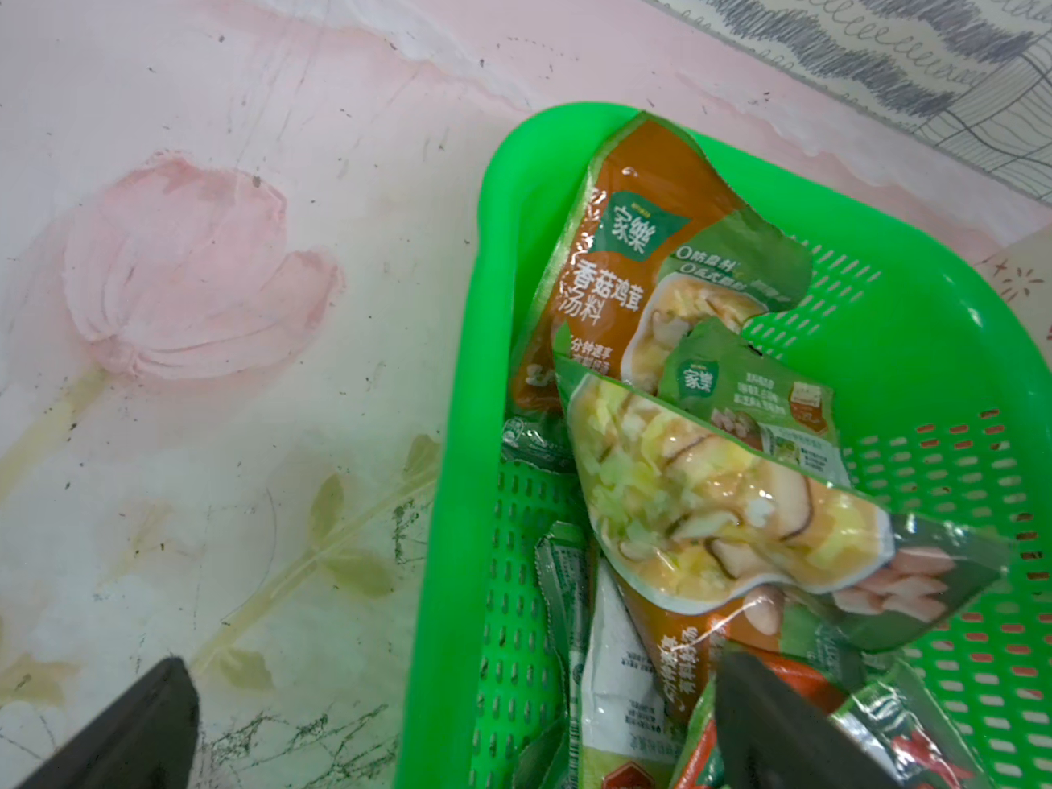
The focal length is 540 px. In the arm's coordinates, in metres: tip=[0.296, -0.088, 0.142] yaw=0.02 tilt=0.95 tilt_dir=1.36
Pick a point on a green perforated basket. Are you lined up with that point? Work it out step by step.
Green perforated basket: pixel (951, 416)
Where the gripper would land if lowered straight down: (418, 679)
Error right in the picture ≈ 0.259 m
Error up in the picture ≈ 0.098 m
Picture right, in the arm's axes = (cos(yaw), sin(yaw)) = (cos(0.02), sin(0.02)) = (1.000, 0.020)
Picture up, in the arm's axes = (-sin(yaw), cos(yaw)) = (-0.020, 1.000)
Move = error right · picture right + error up · picture up = 0.259 · (1.000, 0.020) + 0.098 · (-0.020, 1.000) = (0.257, 0.103) m
Goal = tip + move = (0.296, -0.088) + (0.257, 0.103) = (0.553, 0.015) m
Length of the move = √(0.257² + 0.103²) = 0.277 m
Lined up (within 0.02 m)? 0.277 ≥ 0.02, so no
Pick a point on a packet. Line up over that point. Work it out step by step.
Packet: pixel (715, 523)
Where the gripper would land if lowered straight down: (418, 679)
Error right in the picture ≈ 0.100 m
Error up in the picture ≈ 0.040 m
Picture right, in the arm's axes = (cos(yaw), sin(yaw)) = (cos(0.02), sin(0.02)) = (1.000, 0.020)
Picture up, in the arm's axes = (-sin(yaw), cos(yaw)) = (-0.020, 1.000)
Move = error right · picture right + error up · picture up = 0.100 · (1.000, 0.020) + 0.040 · (-0.020, 1.000) = (0.099, 0.042) m
Goal = tip + move = (0.296, -0.088) + (0.099, 0.042) = (0.395, -0.046) m
Length of the move = √(0.099² + 0.042²) = 0.108 m
Lined up before moving (within 0.02 m)? 0.108 ≥ 0.02, so no
